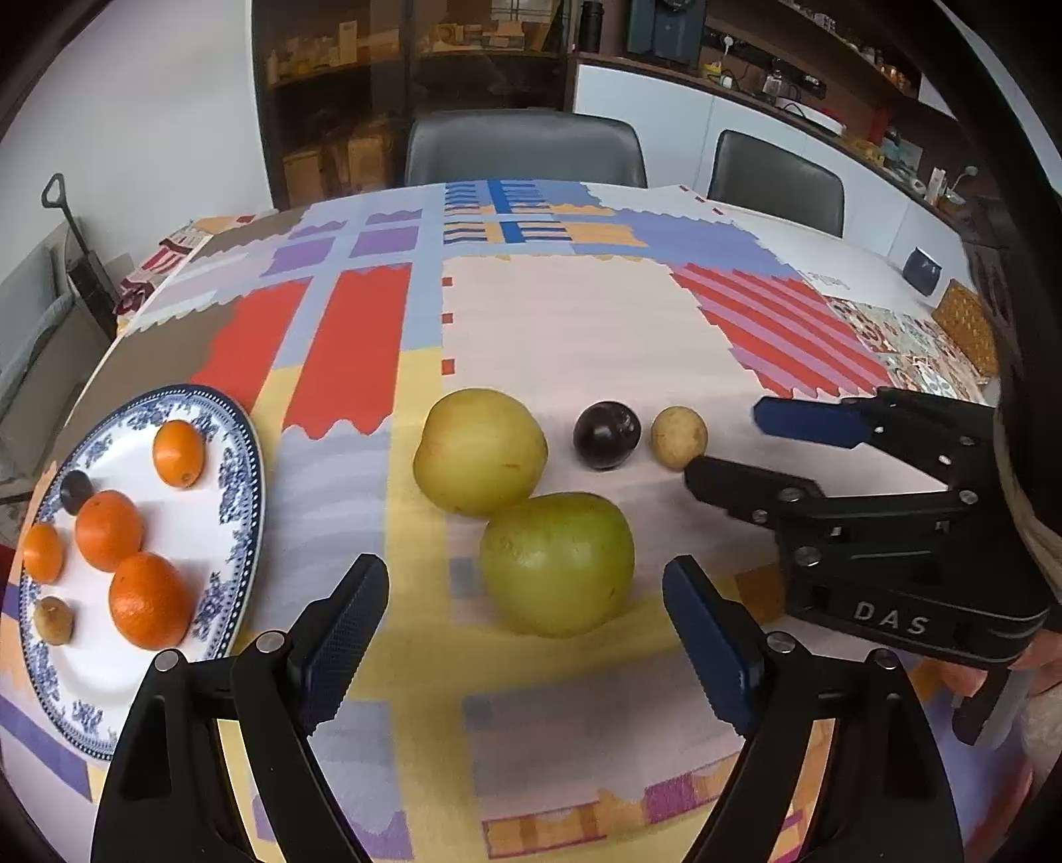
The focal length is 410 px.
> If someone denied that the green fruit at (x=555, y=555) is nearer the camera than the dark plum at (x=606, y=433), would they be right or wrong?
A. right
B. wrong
B
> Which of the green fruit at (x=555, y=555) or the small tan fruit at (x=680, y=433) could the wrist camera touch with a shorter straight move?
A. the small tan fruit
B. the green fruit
B
